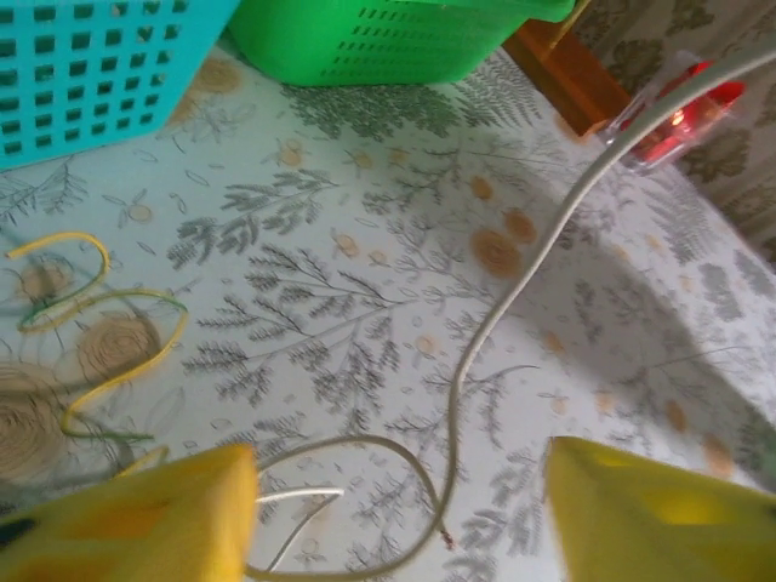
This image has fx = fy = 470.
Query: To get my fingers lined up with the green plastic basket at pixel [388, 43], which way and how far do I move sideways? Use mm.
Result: left 5
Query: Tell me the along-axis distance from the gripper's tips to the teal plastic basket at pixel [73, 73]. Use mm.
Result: 106
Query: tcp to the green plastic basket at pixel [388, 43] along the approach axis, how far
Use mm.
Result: 248
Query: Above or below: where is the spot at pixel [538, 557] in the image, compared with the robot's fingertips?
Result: below
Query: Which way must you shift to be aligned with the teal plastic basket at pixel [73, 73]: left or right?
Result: left
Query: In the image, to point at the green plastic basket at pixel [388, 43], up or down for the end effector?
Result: up
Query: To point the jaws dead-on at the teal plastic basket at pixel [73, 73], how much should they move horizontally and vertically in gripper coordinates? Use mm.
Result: left 111, up 69
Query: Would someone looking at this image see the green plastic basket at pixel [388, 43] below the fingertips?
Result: no
